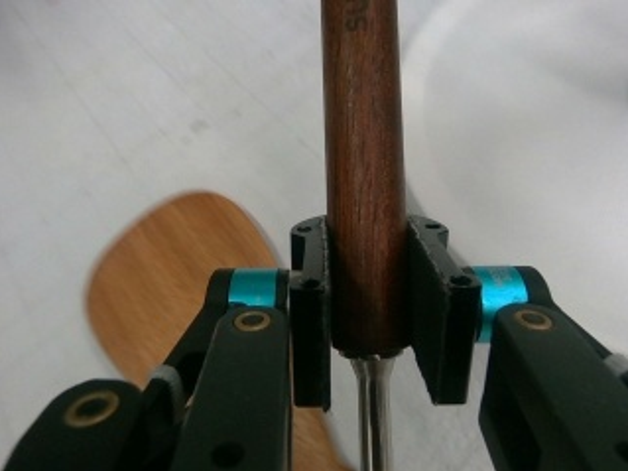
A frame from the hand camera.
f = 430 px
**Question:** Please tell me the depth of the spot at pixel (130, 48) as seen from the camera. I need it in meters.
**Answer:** The depth is 0.26 m.

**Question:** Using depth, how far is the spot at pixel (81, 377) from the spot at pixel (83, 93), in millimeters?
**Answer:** Estimated: 166 mm.

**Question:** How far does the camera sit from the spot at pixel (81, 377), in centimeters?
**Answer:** Roughly 17 cm.

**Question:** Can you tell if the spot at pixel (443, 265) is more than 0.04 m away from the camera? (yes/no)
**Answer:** yes

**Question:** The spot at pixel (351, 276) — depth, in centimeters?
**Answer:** Looks like 9 cm.

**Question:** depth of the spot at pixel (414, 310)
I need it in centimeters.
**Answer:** It's 9 cm away.

